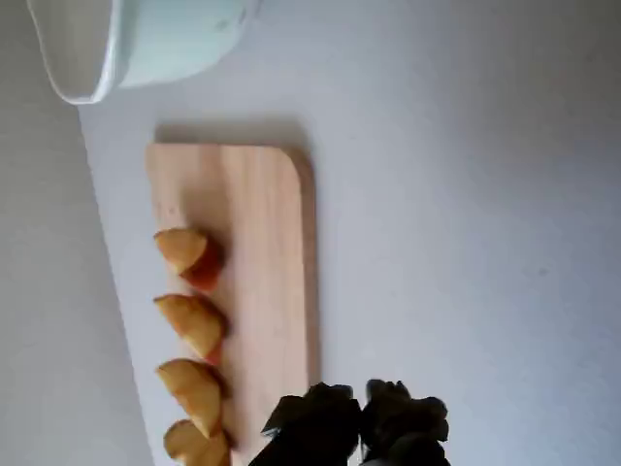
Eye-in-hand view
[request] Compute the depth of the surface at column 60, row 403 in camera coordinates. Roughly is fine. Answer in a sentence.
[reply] I'd estimate 39 cm.
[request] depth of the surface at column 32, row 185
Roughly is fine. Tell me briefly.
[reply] Close to 35 cm.
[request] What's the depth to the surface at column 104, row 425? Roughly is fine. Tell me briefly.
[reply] Depth: 42 cm.
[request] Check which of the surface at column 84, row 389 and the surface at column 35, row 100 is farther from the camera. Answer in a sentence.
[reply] The surface at column 84, row 389 is the farther one.
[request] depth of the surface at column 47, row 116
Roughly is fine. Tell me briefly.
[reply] 35 cm or so.
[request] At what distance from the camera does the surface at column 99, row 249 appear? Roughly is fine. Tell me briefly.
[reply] Roughly 39 cm from the viewpoint.
